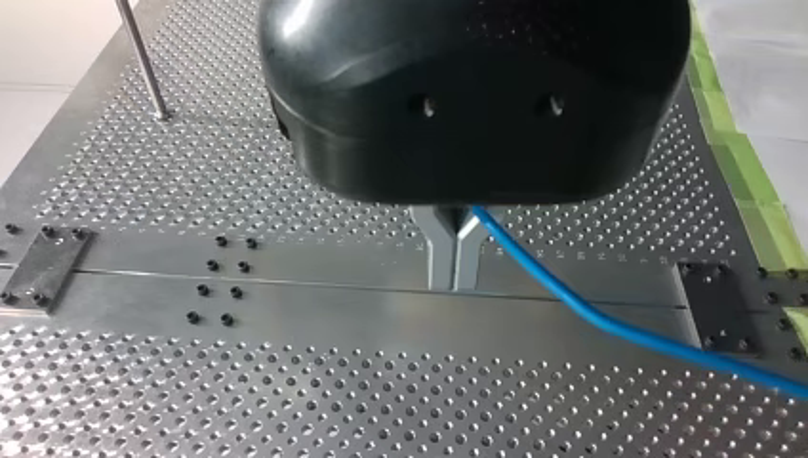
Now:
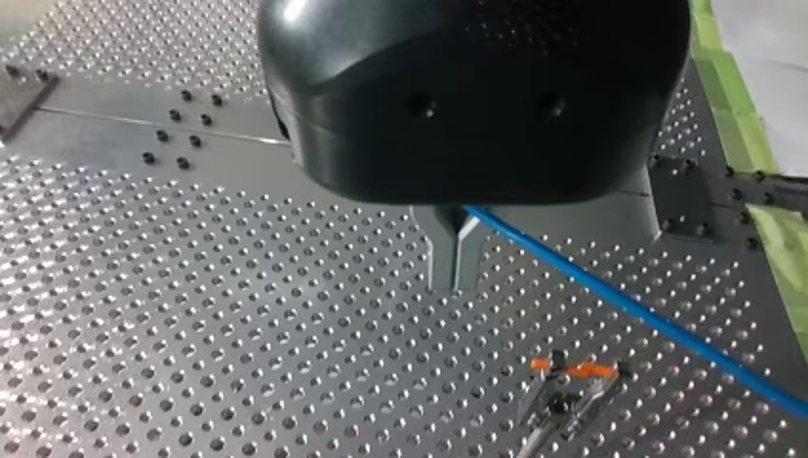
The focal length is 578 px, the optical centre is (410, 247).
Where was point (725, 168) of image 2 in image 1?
[757, 269]
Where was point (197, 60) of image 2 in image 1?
[226, 199]
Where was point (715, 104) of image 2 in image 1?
[737, 195]
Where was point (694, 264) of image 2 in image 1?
[741, 383]
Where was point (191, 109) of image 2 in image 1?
[228, 257]
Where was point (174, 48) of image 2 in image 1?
[202, 187]
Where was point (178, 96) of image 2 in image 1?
[213, 243]
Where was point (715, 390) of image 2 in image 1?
out of view
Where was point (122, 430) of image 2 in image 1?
out of view
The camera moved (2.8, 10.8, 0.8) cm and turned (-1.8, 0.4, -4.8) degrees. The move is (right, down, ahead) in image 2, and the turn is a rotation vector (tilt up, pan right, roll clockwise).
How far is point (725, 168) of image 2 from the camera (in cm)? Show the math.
Same point in image 1: (757, 269)
Lens distortion: small
Corrected for the turn = (757, 269) rotated by (1.8, -0.4, 4.8) degrees = (749, 279)
Disparity in y = 279 - 168 = 111 px
Pixels from centre = 279 - 247 = 32 px
Depth = (focal length * move down - pixels from centre * move ahead) / disparity = (578 * 10.8 - 32 * 0.8) / 111 = (6242.4 - 25.6) / 111 = 6216.8 / 111 = 56.0 cm
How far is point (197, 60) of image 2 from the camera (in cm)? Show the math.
Same point in image 1: (226, 199)
Lens distortion: small
Corrected for the turn = (226, 199) rotated by (1.8, -0.4, 4.8) degrees = (226, 165)
Disparity in y = 165 - 60 = 105 px
Pixels from centre = 165 - 247 = -82 px
Depth = (focal length * move down - pixels from centre * move ahead) / disparity = (578 * 10.8 - (-82) * 0.8) / 105 = (6242.4 - (-65.6)) / 105 = 6308 / 105 = 60.1 cm
